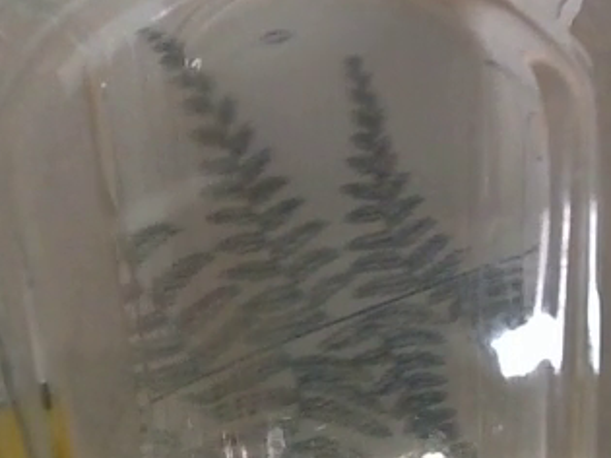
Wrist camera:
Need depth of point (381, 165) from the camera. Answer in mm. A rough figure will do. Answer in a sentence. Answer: Point (381, 165) is at a depth of 104 millimeters.
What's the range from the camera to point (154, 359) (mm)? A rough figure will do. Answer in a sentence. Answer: Along the camera's viewing axis, point (154, 359) is 114 millimeters out.
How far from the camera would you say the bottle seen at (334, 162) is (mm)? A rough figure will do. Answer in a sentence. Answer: The camera's distance to the bottle seen at (334, 162) comes out to 104 millimeters.
